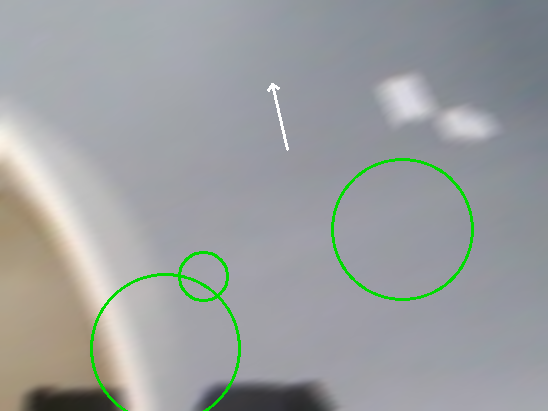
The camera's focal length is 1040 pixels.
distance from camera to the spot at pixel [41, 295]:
18.0cm.
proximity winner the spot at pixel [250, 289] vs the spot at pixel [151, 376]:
The spot at pixel [151, 376].
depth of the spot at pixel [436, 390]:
114.1cm.
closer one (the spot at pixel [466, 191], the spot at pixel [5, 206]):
The spot at pixel [5, 206].
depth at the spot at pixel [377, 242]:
123.9cm.
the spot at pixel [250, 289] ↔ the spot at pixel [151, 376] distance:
110.6cm.
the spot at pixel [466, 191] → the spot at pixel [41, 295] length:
113.2cm.
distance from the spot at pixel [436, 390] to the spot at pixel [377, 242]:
18.9cm.
